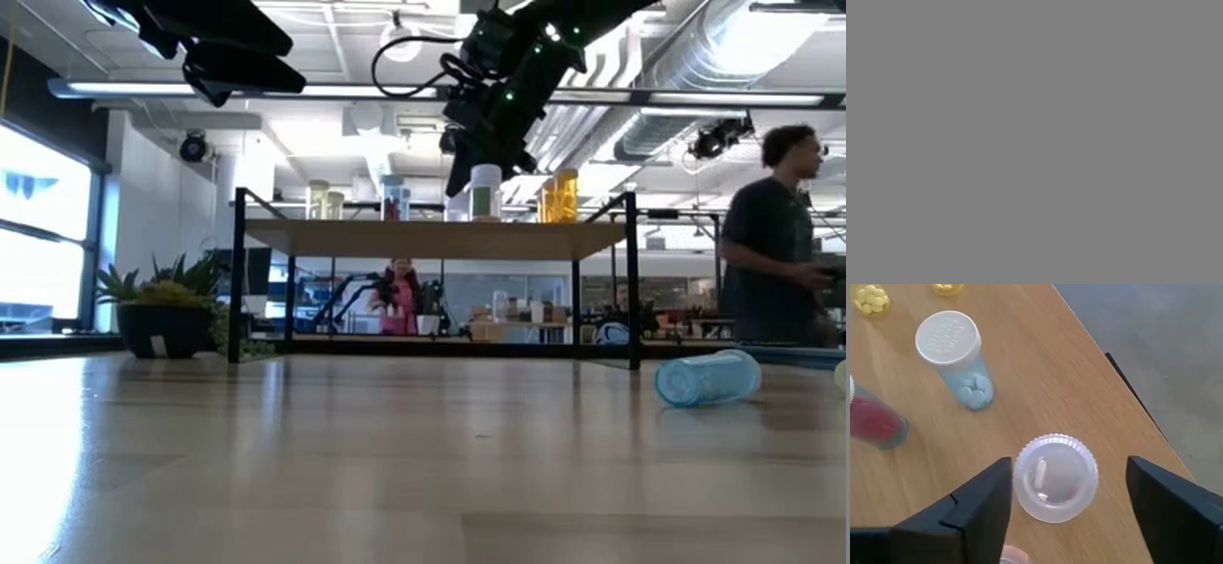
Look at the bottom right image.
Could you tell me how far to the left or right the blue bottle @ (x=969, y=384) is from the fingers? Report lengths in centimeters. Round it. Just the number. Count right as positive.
-5
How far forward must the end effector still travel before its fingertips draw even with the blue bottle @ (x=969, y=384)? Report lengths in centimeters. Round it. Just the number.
4
